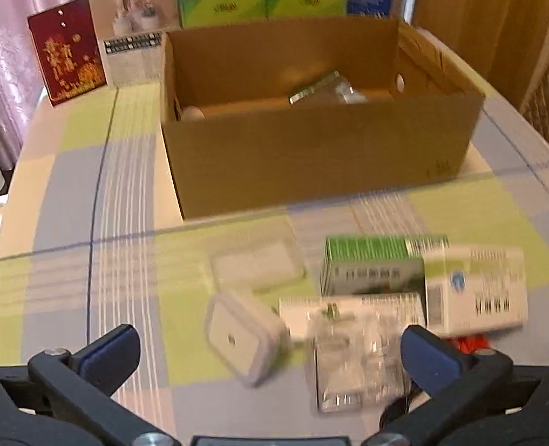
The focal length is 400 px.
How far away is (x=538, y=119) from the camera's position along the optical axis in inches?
36.42

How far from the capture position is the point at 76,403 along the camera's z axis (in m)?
0.068

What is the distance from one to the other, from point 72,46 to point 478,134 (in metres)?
0.633

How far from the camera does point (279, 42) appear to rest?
0.505 metres

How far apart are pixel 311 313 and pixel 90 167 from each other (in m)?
0.344

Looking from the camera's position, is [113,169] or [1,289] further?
[113,169]

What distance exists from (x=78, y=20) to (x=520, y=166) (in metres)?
0.683

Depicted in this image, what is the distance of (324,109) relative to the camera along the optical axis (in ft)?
1.149

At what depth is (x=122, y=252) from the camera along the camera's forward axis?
1.308ft

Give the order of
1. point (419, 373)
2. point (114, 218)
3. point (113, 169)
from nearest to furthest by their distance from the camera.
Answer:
point (419, 373), point (114, 218), point (113, 169)

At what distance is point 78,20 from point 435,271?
57.4cm

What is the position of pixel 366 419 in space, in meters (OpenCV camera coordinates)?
(0.075, 0.159, 0.292)

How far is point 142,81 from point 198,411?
1.699 ft

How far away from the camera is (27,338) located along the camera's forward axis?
0.328m

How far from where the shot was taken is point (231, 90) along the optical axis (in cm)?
54.6

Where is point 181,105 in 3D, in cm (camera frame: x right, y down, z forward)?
(-13.2, -16.7, 54.4)

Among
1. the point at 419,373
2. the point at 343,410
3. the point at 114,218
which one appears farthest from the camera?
the point at 114,218

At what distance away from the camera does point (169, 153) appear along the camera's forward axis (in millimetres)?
352

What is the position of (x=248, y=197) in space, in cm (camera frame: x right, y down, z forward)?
(-2.8, -2.7, 42.1)

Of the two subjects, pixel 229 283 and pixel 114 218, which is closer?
pixel 229 283

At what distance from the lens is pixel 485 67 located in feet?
3.041

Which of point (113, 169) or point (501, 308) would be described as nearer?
point (501, 308)
